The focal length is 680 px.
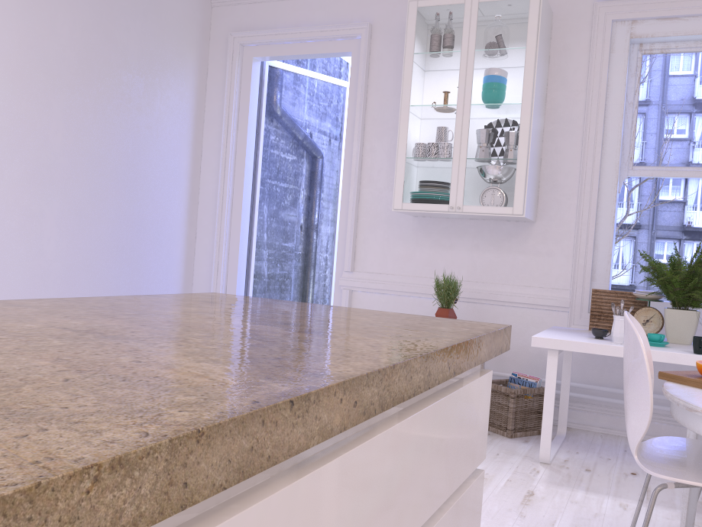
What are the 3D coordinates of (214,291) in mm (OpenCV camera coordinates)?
(-1047, 214, 5207)

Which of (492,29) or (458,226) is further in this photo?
(458,226)

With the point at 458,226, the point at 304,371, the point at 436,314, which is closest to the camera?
the point at 304,371

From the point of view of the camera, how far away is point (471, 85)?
4.03 m

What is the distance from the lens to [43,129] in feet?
13.0

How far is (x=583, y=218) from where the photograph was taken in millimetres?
4117

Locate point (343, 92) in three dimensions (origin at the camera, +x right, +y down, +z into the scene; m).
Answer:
(-0.07, -1.48, 5.91)

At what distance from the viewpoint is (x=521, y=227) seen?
428 cm

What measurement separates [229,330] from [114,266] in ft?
13.0

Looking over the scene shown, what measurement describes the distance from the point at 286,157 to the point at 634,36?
274 cm

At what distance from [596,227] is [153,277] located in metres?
3.05

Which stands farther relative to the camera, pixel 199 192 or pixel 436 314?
pixel 199 192

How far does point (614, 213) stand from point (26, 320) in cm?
385

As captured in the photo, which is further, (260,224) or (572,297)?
(260,224)

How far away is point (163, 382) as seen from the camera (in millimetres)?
513

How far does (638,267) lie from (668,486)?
19.0 ft

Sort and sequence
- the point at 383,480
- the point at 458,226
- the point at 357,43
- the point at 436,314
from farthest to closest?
the point at 357,43 > the point at 458,226 > the point at 436,314 > the point at 383,480

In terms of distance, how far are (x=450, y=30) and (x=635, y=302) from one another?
192 centimetres

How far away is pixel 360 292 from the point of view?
15.5 feet

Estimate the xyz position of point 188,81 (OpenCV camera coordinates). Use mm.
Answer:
(-1218, -1365, 5108)

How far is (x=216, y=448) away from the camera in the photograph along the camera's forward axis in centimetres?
41

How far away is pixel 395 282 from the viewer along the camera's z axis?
15.1 feet

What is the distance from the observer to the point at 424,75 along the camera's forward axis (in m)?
4.15
